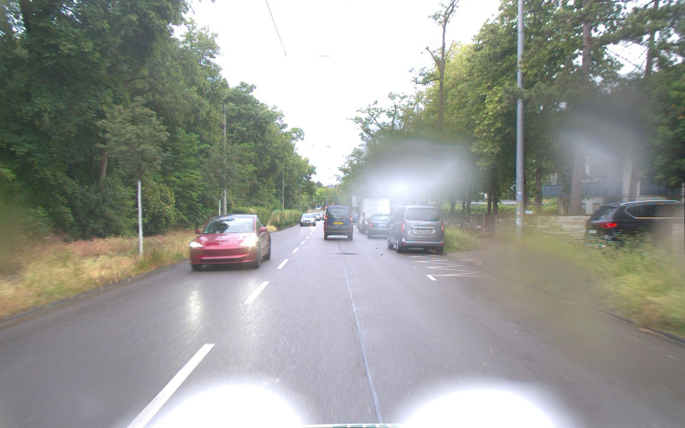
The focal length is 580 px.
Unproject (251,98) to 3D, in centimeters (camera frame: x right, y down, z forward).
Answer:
(-1113, -1223, 6626)

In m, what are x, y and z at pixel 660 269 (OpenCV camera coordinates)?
(5.27, 0.94, 9.71)

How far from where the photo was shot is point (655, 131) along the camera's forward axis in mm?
14238

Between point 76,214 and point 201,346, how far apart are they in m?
22.1

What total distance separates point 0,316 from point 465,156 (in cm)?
2868

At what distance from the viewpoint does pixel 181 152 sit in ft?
144

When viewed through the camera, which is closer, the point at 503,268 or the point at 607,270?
the point at 607,270

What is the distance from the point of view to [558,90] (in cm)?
2204

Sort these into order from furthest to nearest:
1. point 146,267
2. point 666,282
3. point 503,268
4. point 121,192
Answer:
point 121,192 → point 503,268 → point 146,267 → point 666,282

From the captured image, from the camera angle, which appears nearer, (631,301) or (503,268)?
(631,301)

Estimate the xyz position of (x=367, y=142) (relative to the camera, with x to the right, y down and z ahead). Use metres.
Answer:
(1.94, -6.57, 58.49)

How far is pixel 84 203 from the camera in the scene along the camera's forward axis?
2613cm

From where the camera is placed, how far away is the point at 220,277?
535 inches

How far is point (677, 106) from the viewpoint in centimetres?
1335

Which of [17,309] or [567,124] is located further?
[567,124]

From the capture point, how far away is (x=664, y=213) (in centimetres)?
1701

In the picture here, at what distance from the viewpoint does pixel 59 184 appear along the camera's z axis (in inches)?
901

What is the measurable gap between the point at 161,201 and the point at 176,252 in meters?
18.8

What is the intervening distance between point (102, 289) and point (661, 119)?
13.1 meters

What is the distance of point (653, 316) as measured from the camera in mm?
7961

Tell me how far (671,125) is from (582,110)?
273 inches

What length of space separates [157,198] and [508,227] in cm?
2005

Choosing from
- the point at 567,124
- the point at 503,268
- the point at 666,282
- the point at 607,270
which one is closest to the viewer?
the point at 666,282
